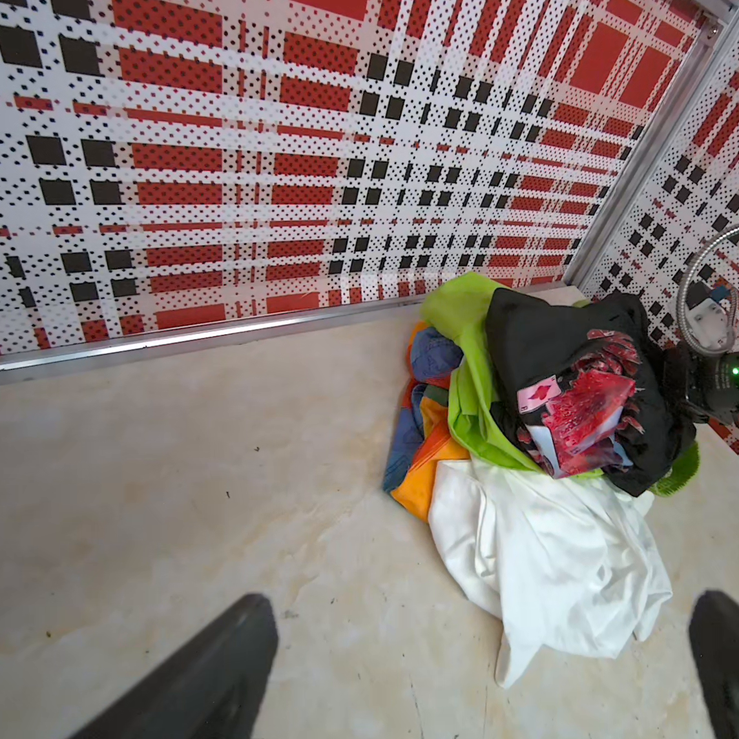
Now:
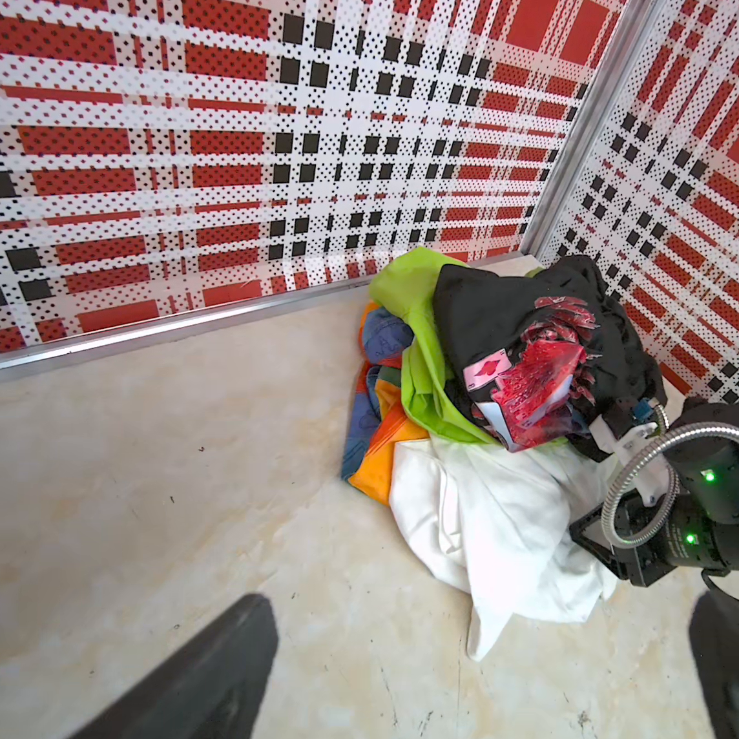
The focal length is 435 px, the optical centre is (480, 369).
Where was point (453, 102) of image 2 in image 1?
[513, 137]
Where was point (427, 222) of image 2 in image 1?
[477, 248]
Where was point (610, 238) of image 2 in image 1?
[655, 275]
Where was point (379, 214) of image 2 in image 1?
[433, 238]
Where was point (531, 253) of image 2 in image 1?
[574, 284]
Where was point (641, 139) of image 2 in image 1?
[693, 181]
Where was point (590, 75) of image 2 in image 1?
[647, 117]
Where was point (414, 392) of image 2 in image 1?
[460, 412]
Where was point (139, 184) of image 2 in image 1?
[225, 198]
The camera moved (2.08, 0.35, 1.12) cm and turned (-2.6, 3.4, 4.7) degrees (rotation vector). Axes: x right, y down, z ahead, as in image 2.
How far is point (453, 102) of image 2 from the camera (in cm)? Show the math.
Same point in image 1: (513, 137)
Lens distortion: small, but non-square pixels can throw off triangulation
Estimated depth ≈ 56.4 cm
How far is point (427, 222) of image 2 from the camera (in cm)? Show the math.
Same point in image 1: (477, 248)
Lens distortion: small, but non-square pixels can throw off triangulation
Estimated depth ≈ 69.2 cm
